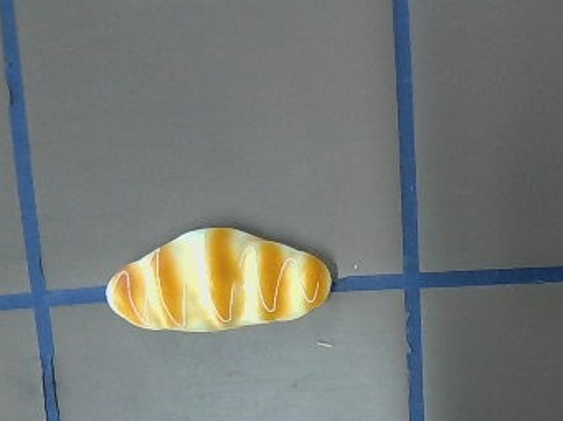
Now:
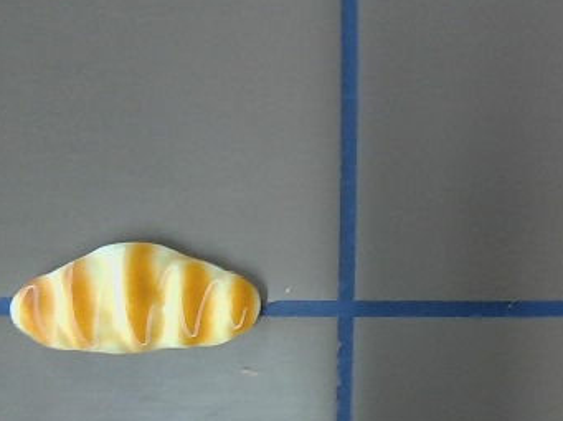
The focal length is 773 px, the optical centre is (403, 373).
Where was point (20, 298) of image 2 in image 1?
[114, 283]
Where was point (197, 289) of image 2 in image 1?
[273, 268]
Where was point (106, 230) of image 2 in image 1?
[187, 218]
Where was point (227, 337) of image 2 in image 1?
[302, 311]
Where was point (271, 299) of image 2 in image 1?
[341, 275]
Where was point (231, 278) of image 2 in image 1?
[304, 256]
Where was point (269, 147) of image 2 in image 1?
[334, 131]
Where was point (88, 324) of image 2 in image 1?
[176, 305]
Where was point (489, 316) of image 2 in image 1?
[550, 280]
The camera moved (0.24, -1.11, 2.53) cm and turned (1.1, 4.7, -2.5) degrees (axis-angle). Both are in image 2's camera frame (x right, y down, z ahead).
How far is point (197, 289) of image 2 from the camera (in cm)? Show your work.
Same point in image 1: (273, 268)
Lens distortion: small
Without the rotation = (273, 268) rotated by (-1.1, -4.7, 2.5) degrees = (212, 274)
Disparity in x = 212 − 197 = 15 px
Pixels from centre = 212 − 403 = -191 px
Depth = (focal length × move right − pixels from centre × move ahead) / disparity = (773 × 0.24 − (-191) × 2.53) / 15 = (185.52 − (-483.23)) / 15 = 668.75 / 15 = 44.6 cm
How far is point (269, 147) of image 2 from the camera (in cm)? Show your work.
Same point in image 1: (334, 131)
Lens distortion: small
Without the rotation = (334, 131) rotated by (-1.1, -4.7, 2.5) degrees = (280, 141)
Disparity in x = 280 − 269 = 11 px
Pixels from centre = 280 − 403 = -123 px
Depth = (focal length × move right − pixels from centre × move ahead) / disparity = (773 × 0.24 − (-123) × 2.53) / 11 = (185.52 − (-311.19)) / 11 = 496.71 / 11 = 45.2 cm
